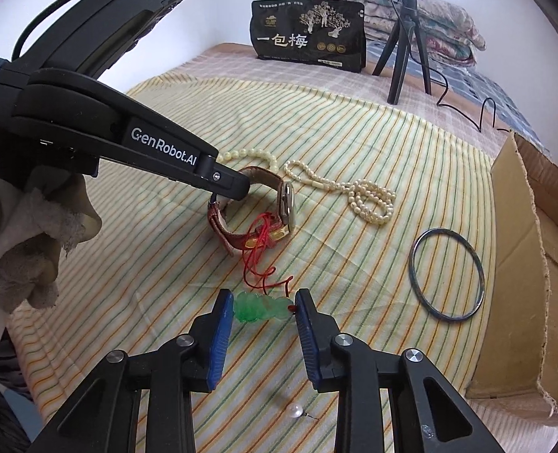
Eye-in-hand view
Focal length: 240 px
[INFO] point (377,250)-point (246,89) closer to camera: point (377,250)
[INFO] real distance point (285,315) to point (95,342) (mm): 134
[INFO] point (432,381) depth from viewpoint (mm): 51
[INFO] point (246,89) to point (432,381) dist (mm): 366
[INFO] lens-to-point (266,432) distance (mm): 87
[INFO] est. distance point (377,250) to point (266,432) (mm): 127
